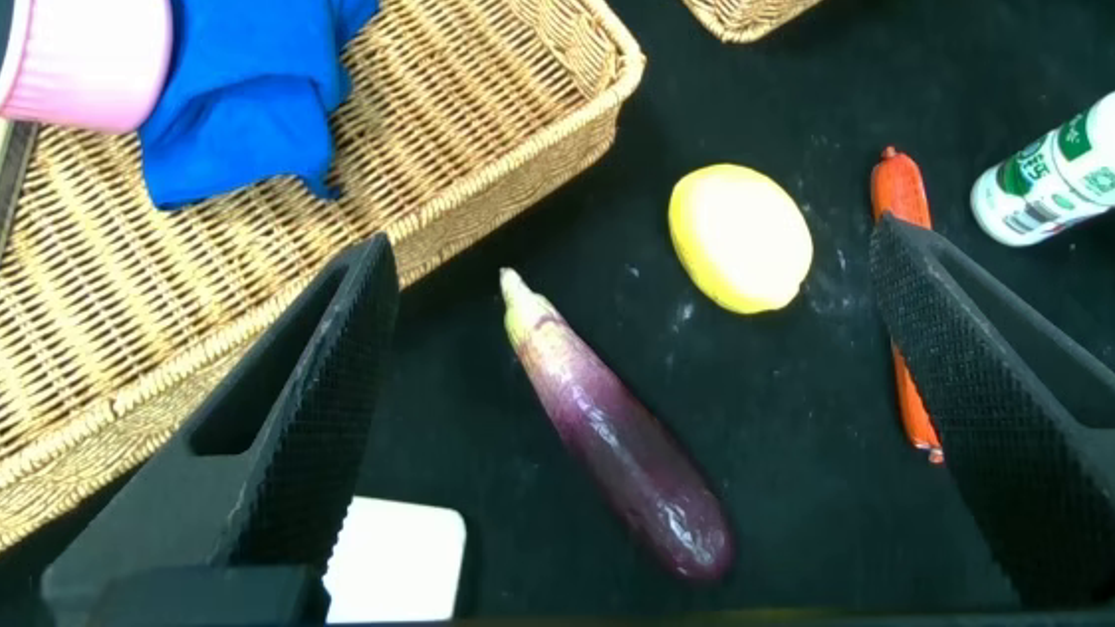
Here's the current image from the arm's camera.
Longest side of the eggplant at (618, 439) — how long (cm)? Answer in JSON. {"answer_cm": 16.6}
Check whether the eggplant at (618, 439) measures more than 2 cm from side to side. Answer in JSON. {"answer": true}
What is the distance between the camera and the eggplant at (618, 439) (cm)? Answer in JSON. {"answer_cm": 28.6}
